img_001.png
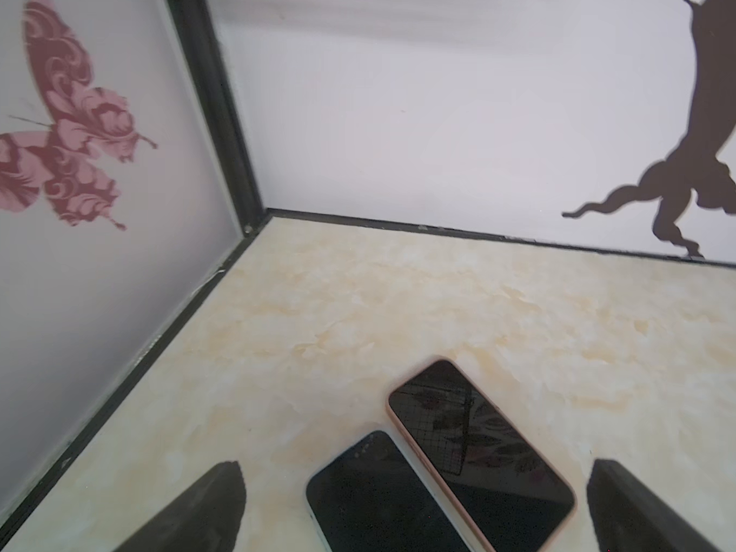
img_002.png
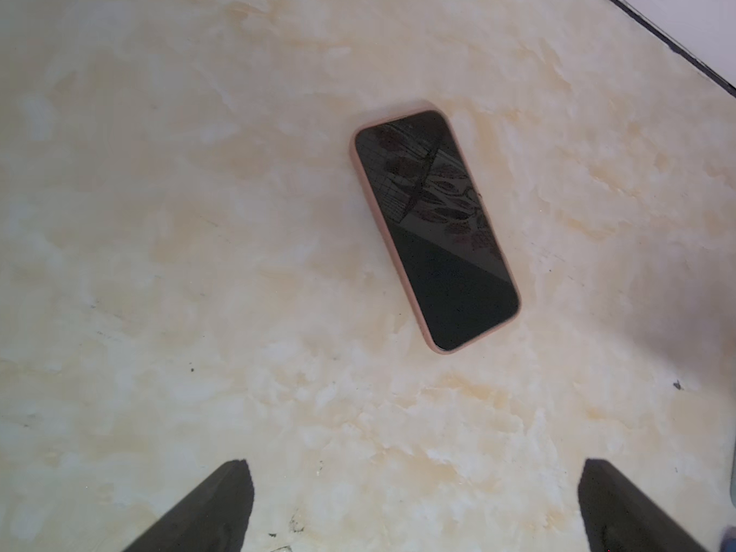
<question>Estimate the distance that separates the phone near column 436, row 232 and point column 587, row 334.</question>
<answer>Roughly 13.9 cm.</answer>
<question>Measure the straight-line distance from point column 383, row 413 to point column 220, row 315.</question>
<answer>Roughly 11.0 cm.</answer>
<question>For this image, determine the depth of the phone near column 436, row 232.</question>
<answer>Roughly 24.0 cm.</answer>
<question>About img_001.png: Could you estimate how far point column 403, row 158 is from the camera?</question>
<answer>Roughly 48.6 cm.</answer>
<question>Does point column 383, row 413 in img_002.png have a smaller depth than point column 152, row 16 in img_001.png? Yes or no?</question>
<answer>Yes.</answer>
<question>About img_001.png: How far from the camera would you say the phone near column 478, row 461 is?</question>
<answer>Roughly 26.1 cm.</answer>
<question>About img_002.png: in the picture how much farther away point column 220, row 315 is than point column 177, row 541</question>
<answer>Roughly 14.6 cm.</answer>
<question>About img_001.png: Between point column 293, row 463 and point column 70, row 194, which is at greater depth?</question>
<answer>Point column 70, row 194.</answer>
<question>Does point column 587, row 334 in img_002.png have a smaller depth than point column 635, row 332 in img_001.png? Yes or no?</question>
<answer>Yes.</answer>
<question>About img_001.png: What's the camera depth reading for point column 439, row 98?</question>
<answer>Roughly 43.2 cm.</answer>
